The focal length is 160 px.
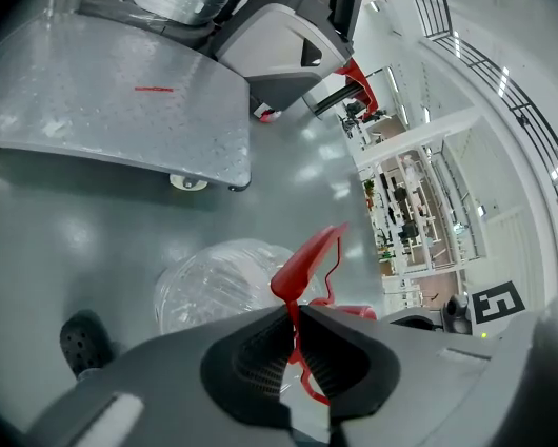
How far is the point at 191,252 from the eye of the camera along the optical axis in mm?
481

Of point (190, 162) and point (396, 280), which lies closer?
point (190, 162)

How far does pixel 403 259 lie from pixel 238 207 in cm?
272.2

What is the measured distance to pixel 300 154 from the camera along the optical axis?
1237 mm

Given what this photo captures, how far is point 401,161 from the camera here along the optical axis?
2190 millimetres

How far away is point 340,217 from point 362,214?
943 mm

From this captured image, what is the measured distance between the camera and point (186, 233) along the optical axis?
488mm

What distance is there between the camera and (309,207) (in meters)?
1.097

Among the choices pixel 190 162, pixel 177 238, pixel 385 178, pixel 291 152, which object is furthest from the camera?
pixel 385 178

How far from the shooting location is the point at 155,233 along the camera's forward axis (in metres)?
0.420

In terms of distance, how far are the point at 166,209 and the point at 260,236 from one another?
1.276 ft

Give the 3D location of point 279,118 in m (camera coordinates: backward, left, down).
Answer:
(-1.165, 0.009, -0.831)

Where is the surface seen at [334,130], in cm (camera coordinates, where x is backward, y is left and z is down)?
(-244.3, -90.3, -160.0)

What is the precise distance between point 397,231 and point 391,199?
552 mm

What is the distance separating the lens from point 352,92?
1.556m

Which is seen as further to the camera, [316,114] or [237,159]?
[316,114]

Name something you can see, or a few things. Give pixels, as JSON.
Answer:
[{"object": "cart", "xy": [118, 100]}, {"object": "jug", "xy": [219, 277]}]

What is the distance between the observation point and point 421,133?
1.752 metres
